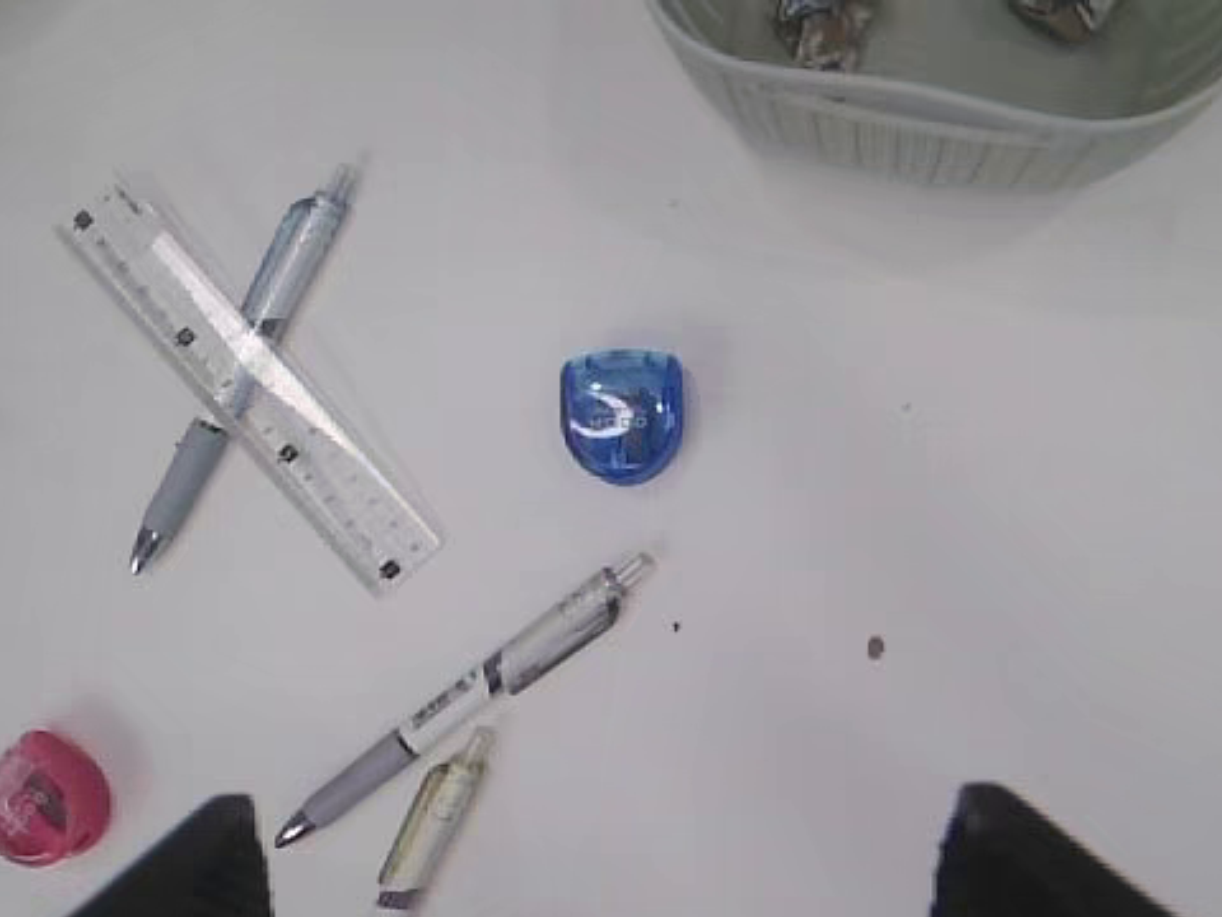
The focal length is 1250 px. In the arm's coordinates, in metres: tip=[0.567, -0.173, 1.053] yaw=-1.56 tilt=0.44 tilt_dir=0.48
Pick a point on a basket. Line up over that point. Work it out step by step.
Basket: at (961, 100)
Spot straight below the gripper: (759, 617)
Offset right in the picture ≈ 0.050 m
Offset up in the picture ≈ 0.121 m
Picture right, in the arm's axes = (cos(yaw), sin(yaw)) = (cos(-1.56), sin(-1.56)) = (0.011, -1.000)
Picture up, in the arm's axes = (-sin(yaw), cos(yaw)) = (1.000, 0.011)
Move = offset right · picture right + offset up · picture up = 0.050 · (0.011, -1.000) + 0.121 · (1.000, 0.011) = (0.122, -0.049) m
New position = tip + move = (0.567, -0.173) + (0.122, -0.049) = (0.689, -0.222) m
Length of the move = √(0.122² + (-0.049)²) = 0.131 m
Lined up already (within 0.02 m)? 0.131 ≥ 0.02, so no
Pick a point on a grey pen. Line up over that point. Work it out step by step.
Grey pen: at (304, 240)
Spot straight below the gripper: (759, 617)
Offset right in the picture ≈ -0.147 m
Offset up in the picture ≈ 0.121 m
Picture right, in the arm's axes = (cos(yaw), sin(yaw)) = (cos(-1.56), sin(-1.56)) = (0.011, -1.000)
Picture up, in the arm's axes = (-sin(yaw), cos(yaw)) = (1.000, 0.011)
Move = offset right · picture right + offset up · picture up = -0.147 · (0.011, -1.000) + 0.121 · (1.000, 0.011) = (0.119, 0.148) m
New position = tip + move = (0.567, -0.173) + (0.119, 0.148) = (0.686, -0.025) m
Length of the move = √(0.119² + 0.148²) = 0.190 m
Lined up already (within 0.02 m)? 0.190 ≥ 0.02, so no
